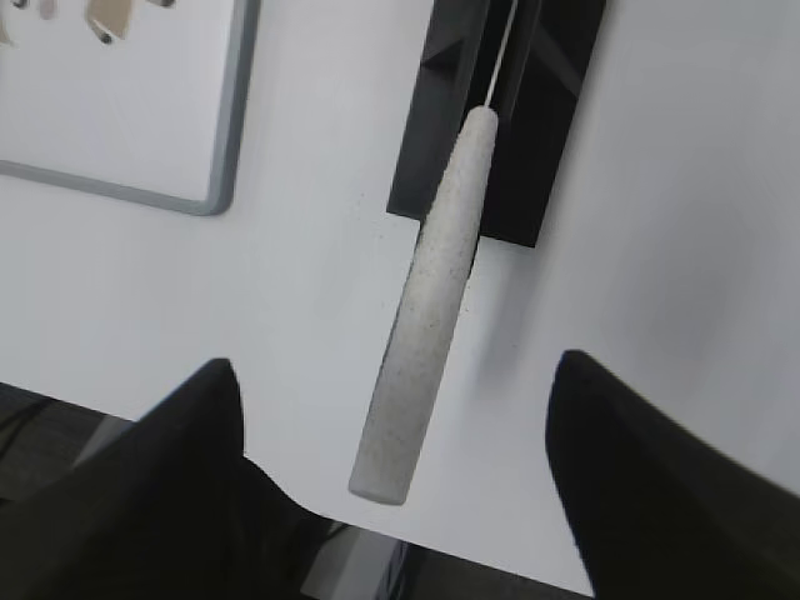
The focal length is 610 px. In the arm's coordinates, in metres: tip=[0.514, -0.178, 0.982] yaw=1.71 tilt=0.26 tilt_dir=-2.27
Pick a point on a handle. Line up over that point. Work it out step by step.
Handle: pixel (424, 314)
Where the gripper would land: (428, 319)
Error right in the picture ≈ -0.002 m
Error up in the picture ≈ 0.001 m
Picture right, in the arm's axes = (cos(yaw), sin(yaw)) = (cos(1.71), sin(1.71)) = (-0.139, 0.990)
Picture up, in the arm's axes = (-sin(yaw), cos(yaw)) = (-0.990, -0.139)
Move = error right × picture right + error up × picture up = -0.002 × (-0.139, 0.990) + 0.001 × (-0.990, -0.139) = (-0.001, -0.002) m
Goal = tip + move = (0.514, -0.178) + (-0.001, -0.002) = (0.513, -0.180) m
Distance to move = √((-0.001)² + (-0.002)²) = 0.002 m
Lined up already (within 0.02 m)? 0.002 < 0.02, so yes
